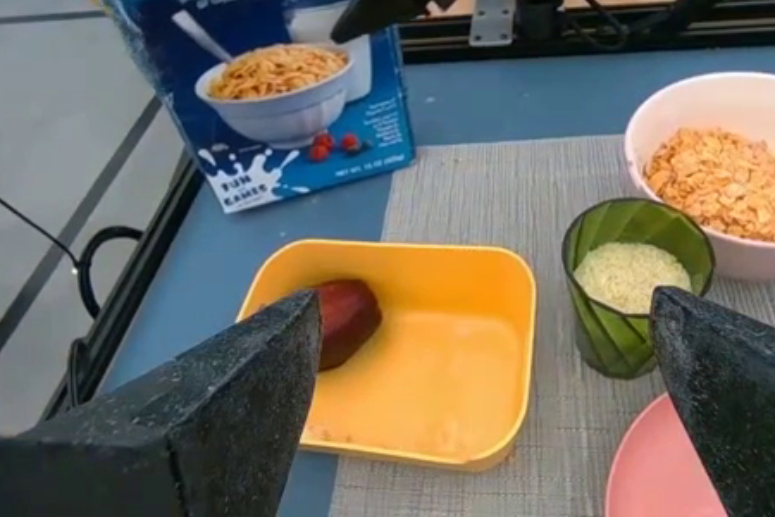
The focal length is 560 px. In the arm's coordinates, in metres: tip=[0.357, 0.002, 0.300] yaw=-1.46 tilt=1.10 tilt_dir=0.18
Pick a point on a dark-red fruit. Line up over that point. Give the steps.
Dark-red fruit: at (347, 298)
Going straight down, the gripper lands: below the image
Error right in the image ≈ -0.119 m
Error up in the image ≈ 0.171 m
Image right, in the arm's axes = (cos(yaw), sin(yaw)) = (cos(-1.46), sin(-1.46)) = (0.111, -0.994)
Image up, in the arm's axes = (-sin(yaw), cos(yaw)) = (0.994, 0.111)
Move = error right × image right + error up × image up = -0.119 × (0.111, -0.994) + 0.171 × (0.994, 0.111) = (0.157, 0.137) m
Target = tip + move = (0.357, 0.002) + (0.157, 0.137) = (0.514, 0.139) m
Distance to move = √(0.157² + 0.137²) = 0.208 m
Lined up already (within 0.02 m)? 0.208 ≥ 0.02, so no
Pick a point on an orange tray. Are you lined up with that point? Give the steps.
Orange tray: at (422, 402)
Going straight down, the gripper lands: below the image
Error right in the image ≈ -0.071 m
Error up in the image ≈ 0.115 m
Image right, in the arm's axes = (cos(yaw), sin(yaw)) = (cos(-1.46), sin(-1.46)) = (0.111, -0.994)
Image up, in the arm's axes = (-sin(yaw), cos(yaw)) = (0.994, 0.111)
Move = error right × image right + error up × image up = -0.071 × (0.111, -0.994) + 0.115 × (0.994, 0.111) = (0.106, 0.083) m
Target = tip + move = (0.357, 0.002) + (0.106, 0.083) = (0.463, 0.085) m
Distance to move = √(0.106² + 0.083²) = 0.135 m
Lined up (within 0.02 m)? 0.135 ≥ 0.02, so no
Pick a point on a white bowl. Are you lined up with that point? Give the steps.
White bowl: at (281, 119)
Going straight down, the gripper lands: below the image
Error right in the image ≈ -0.184 m
Error up in the image ≈ 0.331 m
Image right, in the arm's axes = (cos(yaw), sin(yaw)) = (cos(-1.46), sin(-1.46)) = (0.111, -0.994)
Image up, in the arm's axes = (-sin(yaw), cos(yaw)) = (0.994, 0.111)
Move = error right × image right + error up × image up = -0.184 × (0.111, -0.994) + 0.331 × (0.994, 0.111) = (0.309, 0.220) m
Target = tip + move = (0.357, 0.002) + (0.309, 0.220) = (0.666, 0.222) m
Distance to move = √(0.309² + 0.220²) = 0.379 m
Lined up (within 0.02 m)? 0.379 ≥ 0.02, so no
